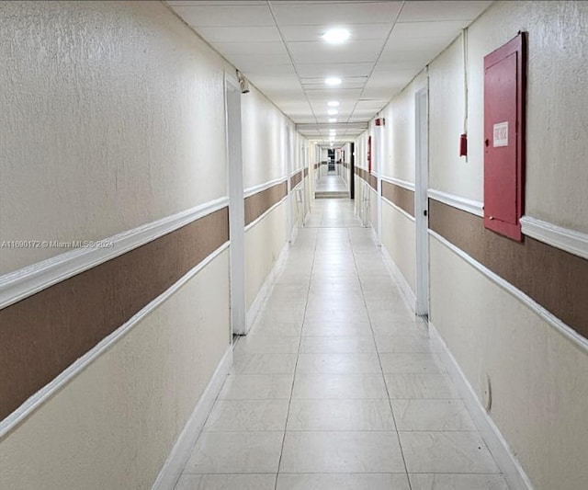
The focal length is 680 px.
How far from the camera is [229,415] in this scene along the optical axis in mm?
3957

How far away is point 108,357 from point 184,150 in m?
1.46

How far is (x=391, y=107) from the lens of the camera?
327 inches

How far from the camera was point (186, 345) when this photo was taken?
11.2 feet

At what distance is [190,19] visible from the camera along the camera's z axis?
3.37 m

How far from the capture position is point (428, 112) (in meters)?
5.33

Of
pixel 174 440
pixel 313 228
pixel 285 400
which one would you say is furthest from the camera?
pixel 313 228

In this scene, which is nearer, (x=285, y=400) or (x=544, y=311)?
(x=544, y=311)

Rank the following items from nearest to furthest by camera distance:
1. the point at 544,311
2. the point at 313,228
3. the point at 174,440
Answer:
the point at 544,311 < the point at 174,440 < the point at 313,228

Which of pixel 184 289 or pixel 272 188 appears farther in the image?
pixel 272 188

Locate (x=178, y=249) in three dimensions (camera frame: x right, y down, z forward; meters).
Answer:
(-0.55, 0.02, 3.24)

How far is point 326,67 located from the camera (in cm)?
520

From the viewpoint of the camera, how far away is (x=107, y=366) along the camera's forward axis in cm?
221

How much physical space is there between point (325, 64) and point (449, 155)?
4.08 feet

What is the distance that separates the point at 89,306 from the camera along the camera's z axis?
6.70 ft

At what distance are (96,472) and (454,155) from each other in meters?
3.03

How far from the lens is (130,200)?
2.49 m

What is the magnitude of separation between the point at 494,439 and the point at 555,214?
55.5 inches

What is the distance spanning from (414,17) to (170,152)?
55.7 inches

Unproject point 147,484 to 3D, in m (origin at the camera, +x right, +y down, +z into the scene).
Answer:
(-0.58, 0.95, 2.69)

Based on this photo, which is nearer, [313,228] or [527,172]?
[527,172]

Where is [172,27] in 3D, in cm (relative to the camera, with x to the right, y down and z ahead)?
(-57, -103, 319)

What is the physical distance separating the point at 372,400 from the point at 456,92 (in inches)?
77.7
